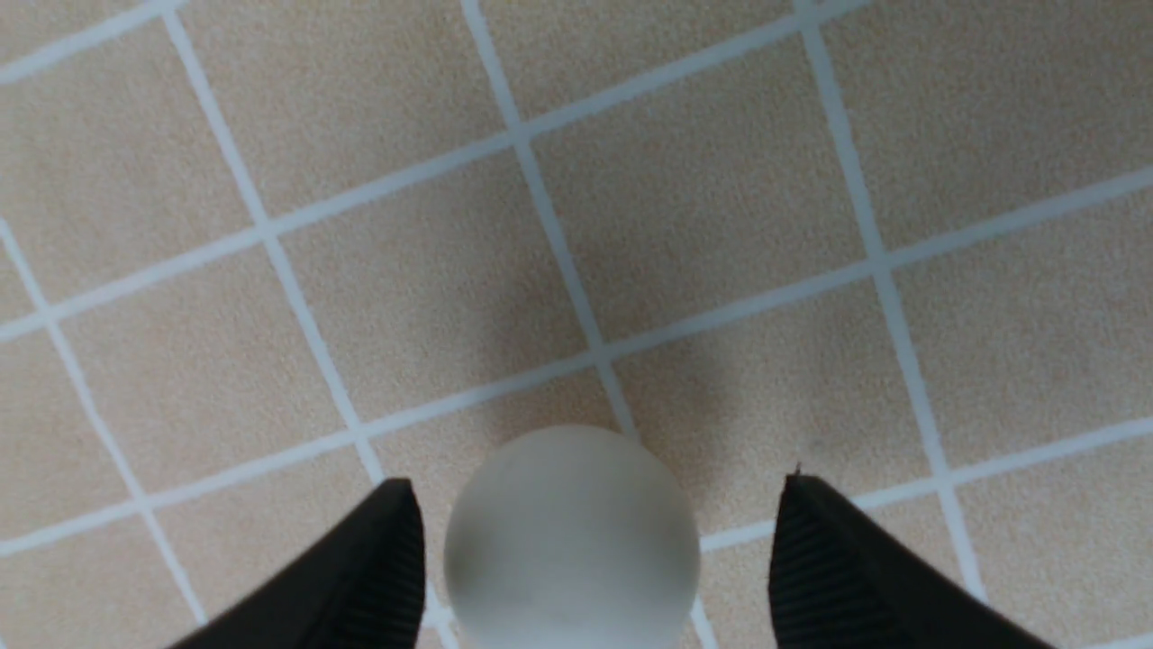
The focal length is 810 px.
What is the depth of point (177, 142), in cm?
14.1
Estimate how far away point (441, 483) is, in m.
0.151
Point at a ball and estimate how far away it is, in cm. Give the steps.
Location: (570, 543)
Endpoints: (447, 536), (697, 536)
Span in pixels = 697 - 447 = 250 px
True span ≈ 3.7 cm
Depth = focal length · true span / span in pixels = 810 · 3.7 / 250 = 12.0 cm
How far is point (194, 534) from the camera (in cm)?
15.9
